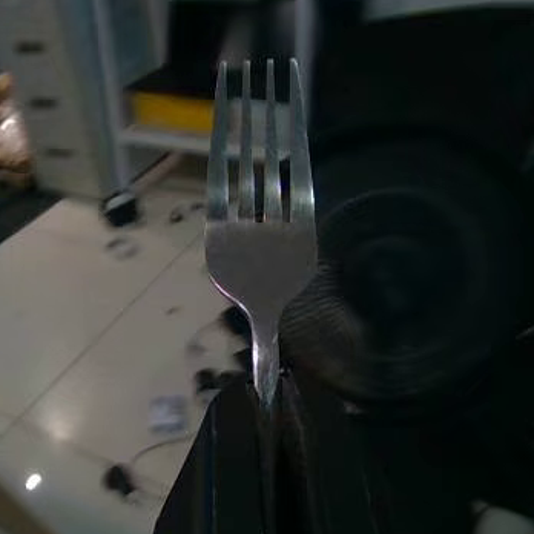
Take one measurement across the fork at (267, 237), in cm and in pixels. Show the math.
Actual size ≈ 2.3 cm
Endpoints: (204, 242), (314, 235)
Apparent size = √((314 - 204)² + (242 - 235)²) = 110 px
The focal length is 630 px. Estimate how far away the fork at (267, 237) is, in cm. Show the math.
Distance = focal length × actual size / apparent size = 630 × 2.3 / 110 = 13.2 cm
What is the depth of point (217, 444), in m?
0.08
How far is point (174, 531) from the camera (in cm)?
7.4
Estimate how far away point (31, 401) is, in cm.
116.7
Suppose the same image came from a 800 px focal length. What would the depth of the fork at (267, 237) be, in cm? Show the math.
Distance = focal length × actual size / apparent size = 800 × 2.3 / 110 = 16.7 cm
